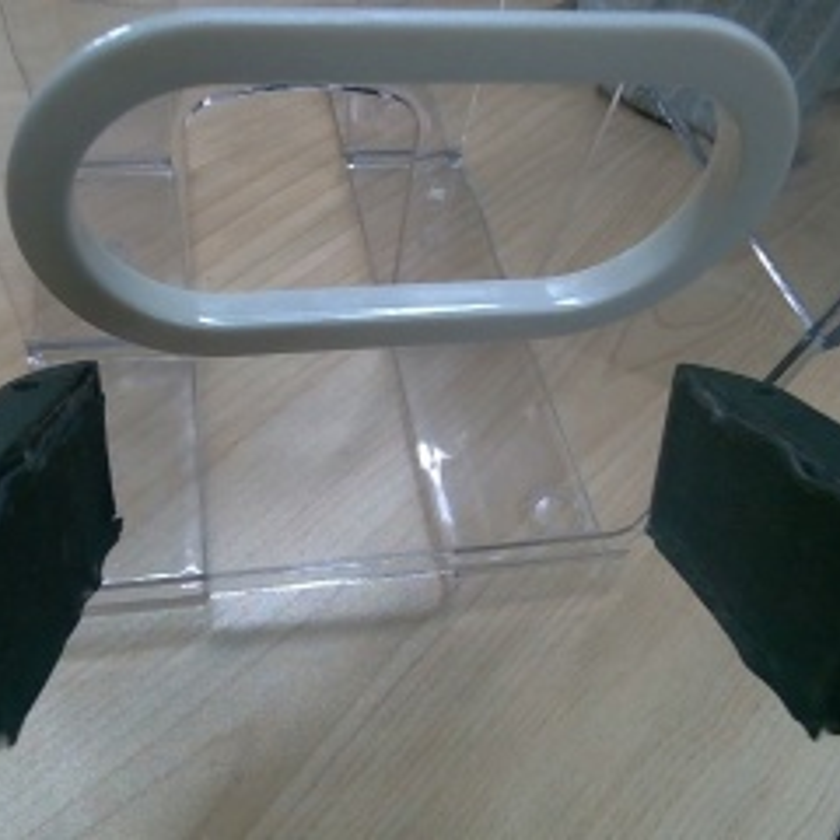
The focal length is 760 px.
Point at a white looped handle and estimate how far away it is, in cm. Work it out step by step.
Position in the image: (180, 50)
Edge pixels: (8, 186), (785, 170)
Size in pixels = sqrt((785 - 8)^2 + (186 - 170)^2) = 777 px
Real size ≈ 7.1 cm
Distance from the camera = focal length * real size / size in pixels = 760 * 7.1 / 777 = 6.9 cm
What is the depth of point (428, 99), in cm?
29.7
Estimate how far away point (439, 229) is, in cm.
25.4
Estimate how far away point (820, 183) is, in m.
0.28
